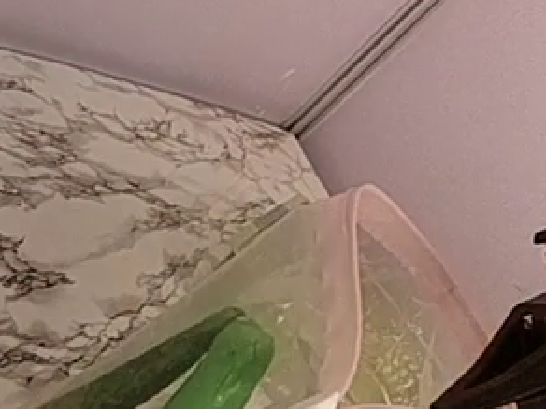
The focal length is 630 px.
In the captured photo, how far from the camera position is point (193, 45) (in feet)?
2.810

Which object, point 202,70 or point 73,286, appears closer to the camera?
point 73,286

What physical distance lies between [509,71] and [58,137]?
664 millimetres

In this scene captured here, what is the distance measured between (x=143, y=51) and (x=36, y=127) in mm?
244

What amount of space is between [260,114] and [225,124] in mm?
134

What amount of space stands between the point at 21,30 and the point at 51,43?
0.047 m

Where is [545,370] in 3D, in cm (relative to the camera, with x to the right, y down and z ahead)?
(10.7, 6.1, 22.5)

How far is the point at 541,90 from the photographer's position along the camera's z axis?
0.882 meters

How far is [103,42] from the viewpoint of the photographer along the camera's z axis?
2.540ft

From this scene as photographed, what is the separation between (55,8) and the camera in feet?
2.281

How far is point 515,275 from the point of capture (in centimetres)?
87.7

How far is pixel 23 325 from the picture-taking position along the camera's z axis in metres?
0.457

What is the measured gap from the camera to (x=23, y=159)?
22.79 inches

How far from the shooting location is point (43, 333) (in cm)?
46.7

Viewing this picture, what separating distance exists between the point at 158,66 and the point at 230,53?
0.114 m

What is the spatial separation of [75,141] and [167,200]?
124 mm

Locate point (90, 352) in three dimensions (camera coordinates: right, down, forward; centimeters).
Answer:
(-14.7, 12.0, 48.9)

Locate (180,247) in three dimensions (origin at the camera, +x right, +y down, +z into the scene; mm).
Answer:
(-99, 46, 666)

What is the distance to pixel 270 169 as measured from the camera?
94.6cm
